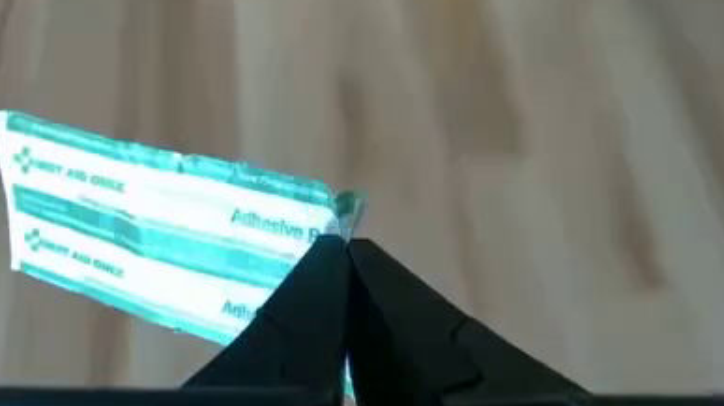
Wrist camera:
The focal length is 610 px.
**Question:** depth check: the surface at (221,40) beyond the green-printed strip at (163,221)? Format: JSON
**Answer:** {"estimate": true}

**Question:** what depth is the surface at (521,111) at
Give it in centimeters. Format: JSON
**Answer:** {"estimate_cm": 29.5}

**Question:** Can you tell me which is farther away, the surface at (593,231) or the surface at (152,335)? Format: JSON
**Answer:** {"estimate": "surface at (593,231)"}

